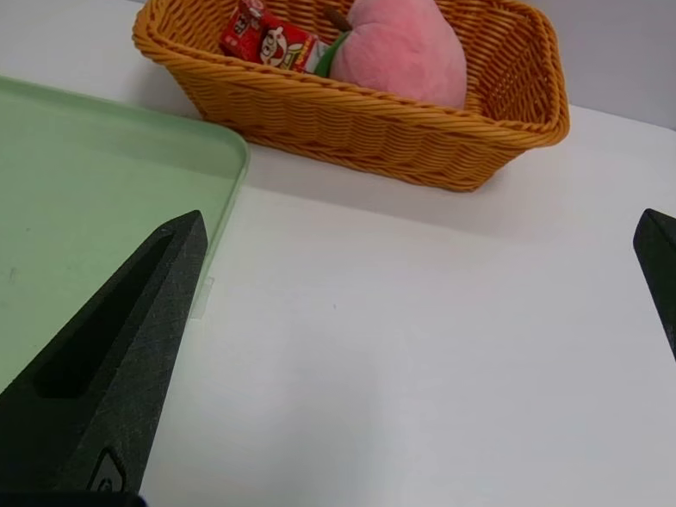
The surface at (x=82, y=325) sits 0.084 m from the camera.
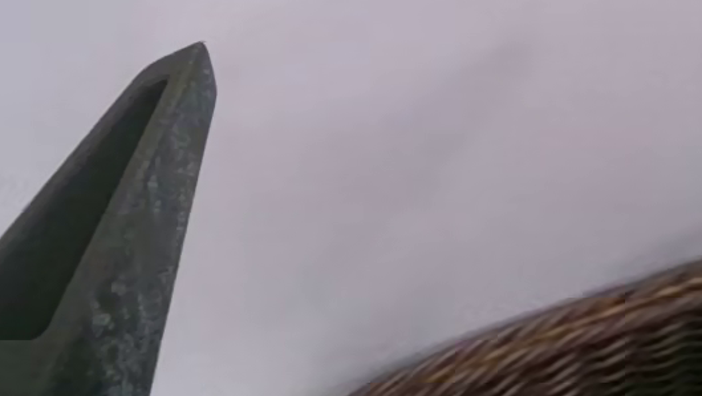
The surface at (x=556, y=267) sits 0.267 m from the camera.
